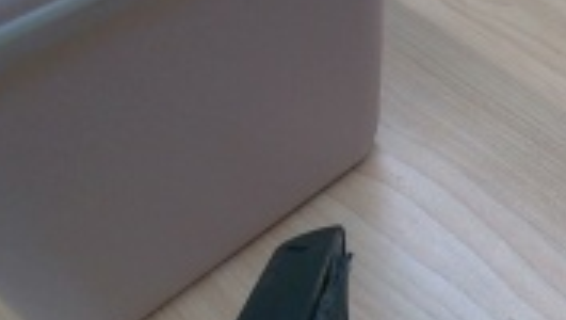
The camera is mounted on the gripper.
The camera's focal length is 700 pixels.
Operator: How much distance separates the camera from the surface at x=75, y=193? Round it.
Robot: around 19 cm
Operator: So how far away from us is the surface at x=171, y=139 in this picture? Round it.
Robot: around 20 cm
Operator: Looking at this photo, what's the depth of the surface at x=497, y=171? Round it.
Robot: around 28 cm
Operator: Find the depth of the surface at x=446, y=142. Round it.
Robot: around 29 cm
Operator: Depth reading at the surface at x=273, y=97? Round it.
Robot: around 22 cm
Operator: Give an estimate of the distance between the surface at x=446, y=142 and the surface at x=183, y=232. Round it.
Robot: around 12 cm
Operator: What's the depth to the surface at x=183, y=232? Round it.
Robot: around 23 cm
